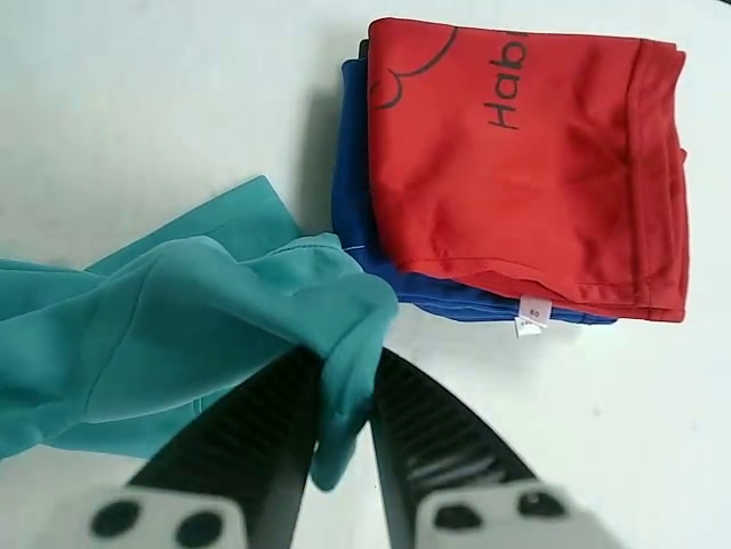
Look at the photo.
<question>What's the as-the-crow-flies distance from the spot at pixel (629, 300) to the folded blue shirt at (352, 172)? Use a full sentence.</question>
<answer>Measured in 3D, the distance from the spot at pixel (629, 300) to the folded blue shirt at (352, 172) is 14.6 cm.</answer>
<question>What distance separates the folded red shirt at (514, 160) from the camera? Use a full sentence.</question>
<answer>The folded red shirt at (514, 160) lies at roughly 25.5 cm from the camera.</answer>
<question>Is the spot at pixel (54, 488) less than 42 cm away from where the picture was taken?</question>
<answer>yes</answer>
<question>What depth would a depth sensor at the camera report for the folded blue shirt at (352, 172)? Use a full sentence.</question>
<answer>From the viewpoint of this photo, the folded blue shirt at (352, 172) is 25.8 cm away.</answer>
